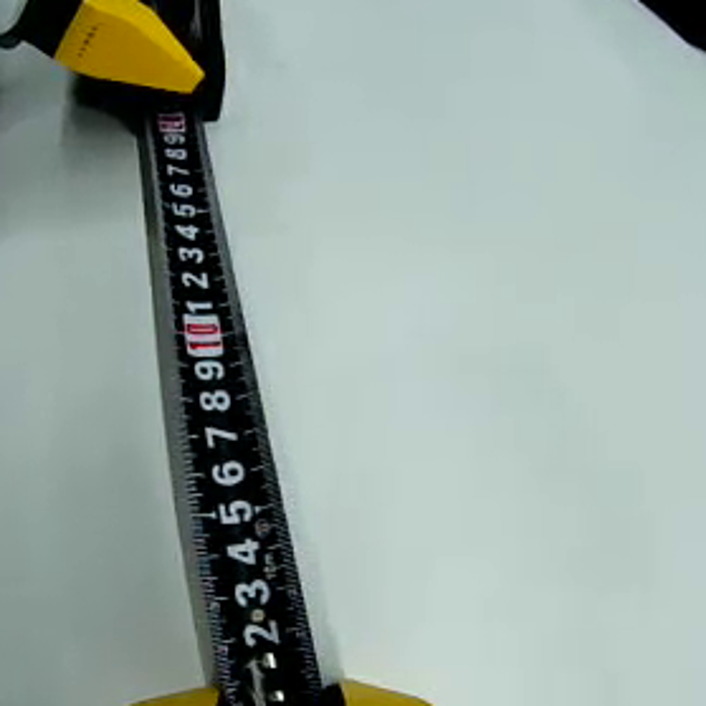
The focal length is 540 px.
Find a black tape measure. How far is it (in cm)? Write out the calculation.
Pixel: (231, 509)
Opposite edges: (170, 428), (262, 409)
Span in the image = √((262 − 170)² + (428 − 409)²) = 94 px
Actual span ≈ 2.3 cm
Distance from the camera = focal length × actual span ÷ span in the image = 540 × 2.3 ÷ 94 = 13.2 cm
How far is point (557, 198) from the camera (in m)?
0.179
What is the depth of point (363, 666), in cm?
12.9
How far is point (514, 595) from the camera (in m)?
0.134
